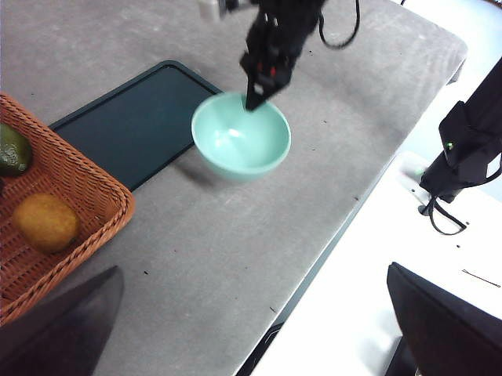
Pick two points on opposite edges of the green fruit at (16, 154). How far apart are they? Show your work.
True size ≈ 5.6 cm
Opposite edges: (16, 130), (16, 175)
Size in the image = 175 - 130 = 45 px
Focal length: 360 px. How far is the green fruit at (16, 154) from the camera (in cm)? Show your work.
Distance = focal length · true size / size in the image = 360 · 5.6 / 45 = 44.8 cm
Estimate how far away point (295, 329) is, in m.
0.422
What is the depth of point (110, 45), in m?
0.645
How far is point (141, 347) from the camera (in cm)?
38.3
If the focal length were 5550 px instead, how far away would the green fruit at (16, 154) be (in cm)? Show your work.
Distance = focal length · true size / size in the image = 5550 · 5.6 / 45 = 690.7 cm
